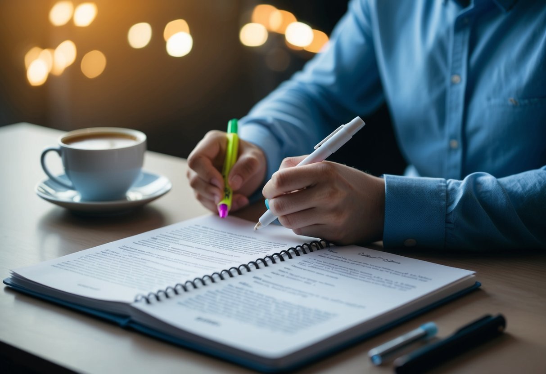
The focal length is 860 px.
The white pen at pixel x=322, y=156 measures 0.5 inches across.
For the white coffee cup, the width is 4.5 inches.
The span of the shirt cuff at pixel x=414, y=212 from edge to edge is 2.6 inches.
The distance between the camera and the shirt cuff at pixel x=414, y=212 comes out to 33.4 inches.
